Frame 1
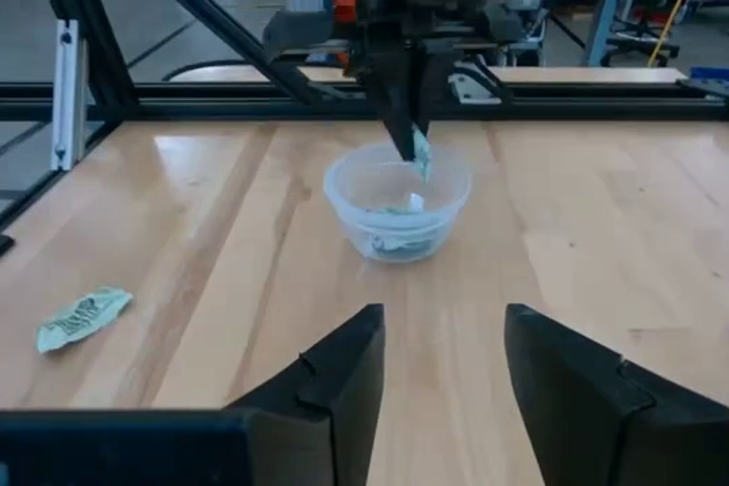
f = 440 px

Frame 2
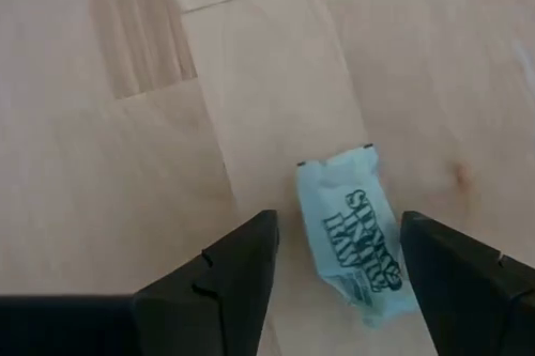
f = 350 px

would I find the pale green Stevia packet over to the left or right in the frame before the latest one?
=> Left.
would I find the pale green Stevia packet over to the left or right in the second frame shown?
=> Right.
